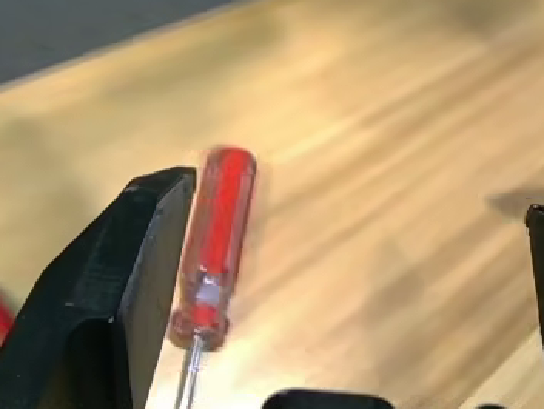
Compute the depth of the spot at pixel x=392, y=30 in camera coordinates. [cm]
about 33.9 centimetres
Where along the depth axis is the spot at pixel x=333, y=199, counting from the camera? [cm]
about 27.9 centimetres
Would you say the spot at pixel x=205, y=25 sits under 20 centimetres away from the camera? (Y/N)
N
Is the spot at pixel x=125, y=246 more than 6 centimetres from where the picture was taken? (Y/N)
Y
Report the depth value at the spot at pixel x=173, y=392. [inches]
about 9.1 inches
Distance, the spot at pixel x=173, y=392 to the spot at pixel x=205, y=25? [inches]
about 7.4 inches
